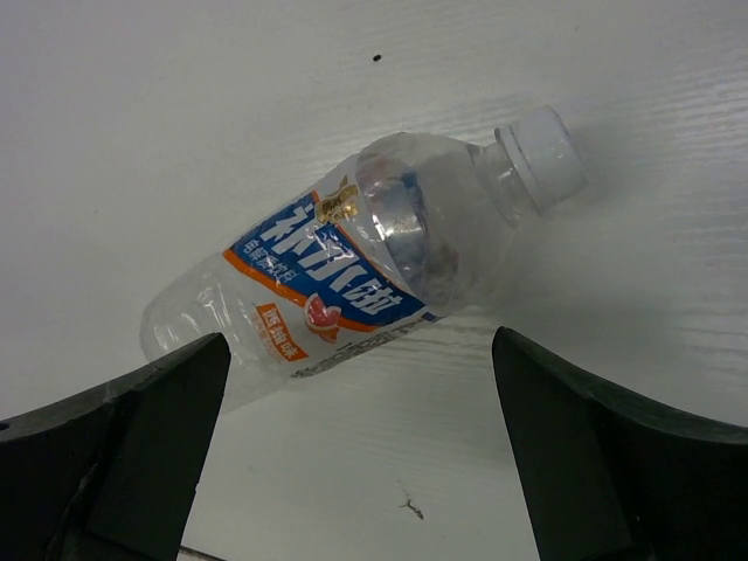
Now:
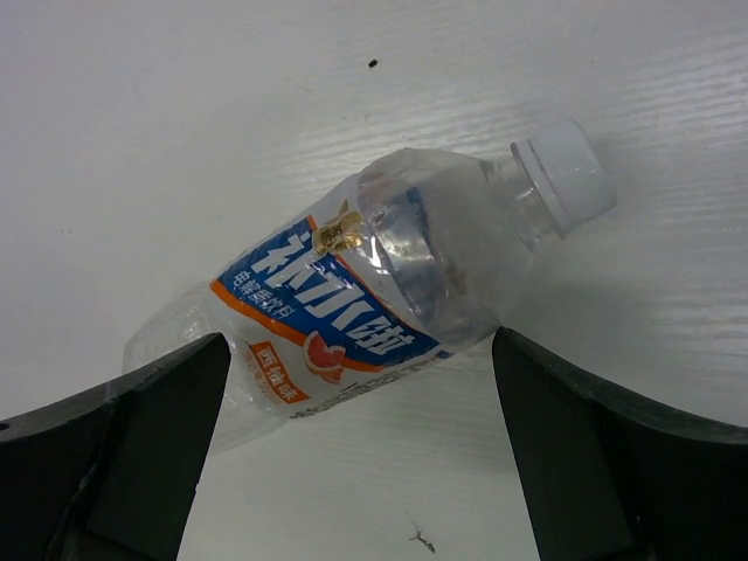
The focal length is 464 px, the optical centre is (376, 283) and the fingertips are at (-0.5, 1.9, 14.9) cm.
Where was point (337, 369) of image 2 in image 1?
[333, 329]
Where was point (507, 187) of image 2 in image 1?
[491, 168]
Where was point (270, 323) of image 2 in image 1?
[275, 286]
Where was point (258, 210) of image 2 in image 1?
[269, 191]
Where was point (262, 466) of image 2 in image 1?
[265, 430]
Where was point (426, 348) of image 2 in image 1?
[413, 310]
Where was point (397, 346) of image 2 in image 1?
[387, 306]
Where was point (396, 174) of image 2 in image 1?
[391, 154]
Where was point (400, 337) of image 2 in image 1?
[389, 297]
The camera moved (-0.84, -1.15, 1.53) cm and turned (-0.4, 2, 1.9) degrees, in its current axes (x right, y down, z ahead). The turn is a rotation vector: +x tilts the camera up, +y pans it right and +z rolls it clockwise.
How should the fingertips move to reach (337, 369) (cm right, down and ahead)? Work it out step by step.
In image 1: (333, 329)
Lens distortion: small
Corrected for the turn = (333, 329) rotated by (0.4, -2, -1.9) degrees = (318, 328)
Parallax in y = 328 − 369 = -41 px
Pixels from centre = 328 − 283 = 45 px
Depth = (focal length × move down − pixels from centre × move ahead) / parallax = (464 × (-1.15) − 45 × 1.53) / (-41) = (-533.6 − 68.85) / (-41) = -602.45 / (-41) = 14.7 cm
Right of the camera = (x − centre x) × depth / focal length = (337 − 376) × 14.7 / 464 = -1.2 cm
Down from the camera = (y − centre y) × depth / focal length = (369 − 283) × 14.7 / 464 = 2.7 cm
Offset = (right, down, depth) − fingertips = (-1.2, 2.7, 14.7) − (-0.5, 1.9, 14.9) = (-0.7, 0.8, -0.2) cm
Between the fingers? yes
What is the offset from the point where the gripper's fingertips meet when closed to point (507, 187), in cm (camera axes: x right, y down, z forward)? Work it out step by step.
In image 1: (491, 168)
Lens distortion: small
Corrected for the turn = (491, 168) rotated by (0.4, -2, -1.9) degrees = (470, 162)
Parallax in x = 470 − 507 = -37 px
Pixels from centre = 470 − 376 = 94 px
Depth = (focal length × move right − pixels from centre × move ahead) / parallax = (464 × (-0.84) − 94 × 1.53) / (-37) = (-389.76 − 143.82) / (-37) = -533.58 / (-37) = 14.4 cm
Right of the camera = (x − centre x) × depth / focal length = (507 − 376) × 14.4 / 464 = 4.1 cm
Down from the camera = (y − centre y) × depth / focal length = (187 − 283) × 14.4 / 464 = -3.0 cm
Offset = (right, down, depth) − fingertips = (4.1, -3.0, 14.4) − (-0.5, 1.9, 14.9) = (4.6, -4.9, -0.5) cm
Between the fingers? no
